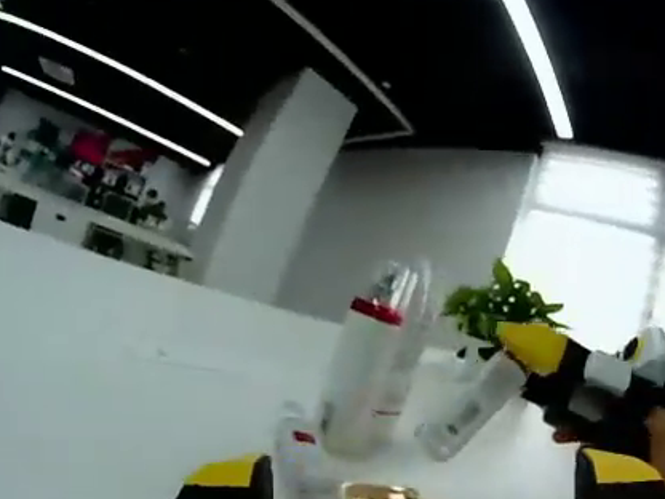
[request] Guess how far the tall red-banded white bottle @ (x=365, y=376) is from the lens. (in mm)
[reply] 264 millimetres
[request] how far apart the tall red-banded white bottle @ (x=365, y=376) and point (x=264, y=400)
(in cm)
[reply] 12.1 centimetres
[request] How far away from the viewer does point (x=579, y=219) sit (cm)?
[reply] 202.6 centimetres
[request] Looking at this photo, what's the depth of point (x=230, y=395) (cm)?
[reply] 29.9 centimetres
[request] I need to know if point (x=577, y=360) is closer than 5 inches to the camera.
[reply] Nope
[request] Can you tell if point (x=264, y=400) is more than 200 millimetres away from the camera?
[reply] Yep
